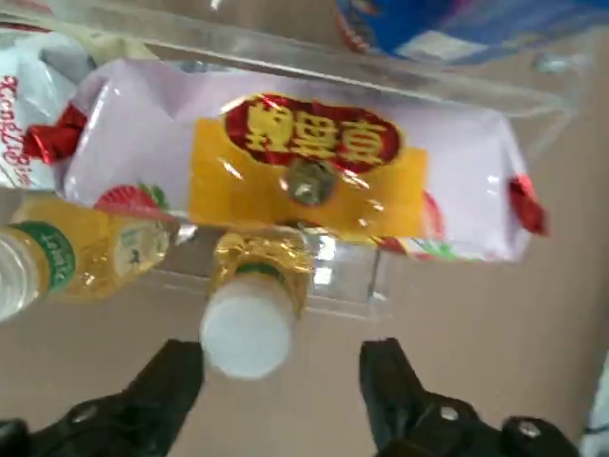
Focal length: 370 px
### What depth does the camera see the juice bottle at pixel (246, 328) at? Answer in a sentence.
Seen from the camera, the juice bottle at pixel (246, 328) lies at a depth of 15.0 centimetres.

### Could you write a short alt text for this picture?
An open black gripper faces packaged snacks and bottles of yellow liquid on and around clear plastic shelving.

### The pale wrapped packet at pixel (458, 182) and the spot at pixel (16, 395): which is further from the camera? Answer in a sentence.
For the pale wrapped packet at pixel (458, 182) versus the spot at pixel (16, 395), the deeper object is the spot at pixel (16, 395).

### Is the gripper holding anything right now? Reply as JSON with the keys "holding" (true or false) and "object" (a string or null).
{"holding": false, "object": null}

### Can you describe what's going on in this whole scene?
A camera looks past two black gripper fingers toward clear plastic shelving with packaged goods. A pale lilac packet with a yellow label and shiny red ends stretches across the view, with a white bag with red lettering beside it and something blue above. Two bottles of yellow liquid with white caps are below the packet, against a plain brownish background.

